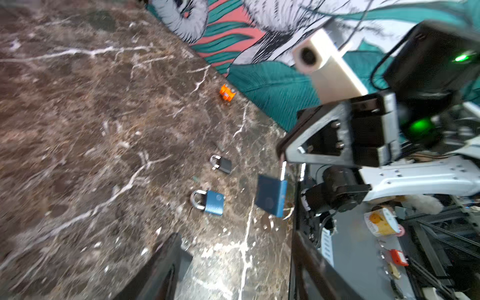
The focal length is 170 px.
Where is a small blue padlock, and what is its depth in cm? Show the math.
Position in the image: (214, 200)
Edges: (190, 196), (223, 205)
Size in pixels = √((223 − 190)² + (205 − 196)²) = 34 px
Physical size ≈ 6.1 cm
Depth = focal length × physical size ÷ size in pixels = 170 × 6.1 ÷ 34 = 30.5 cm
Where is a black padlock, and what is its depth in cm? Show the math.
Position in the image: (224, 166)
Edges: (209, 160), (231, 167)
Size in pixels = √((231 − 209)² + (167 − 160)²) = 23 px
Physical size ≈ 5.0 cm
Depth = focal length × physical size ÷ size in pixels = 170 × 5.0 ÷ 23 = 37.0 cm
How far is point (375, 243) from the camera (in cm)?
55.3
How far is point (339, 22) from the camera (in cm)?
46.7
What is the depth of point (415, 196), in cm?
35.1
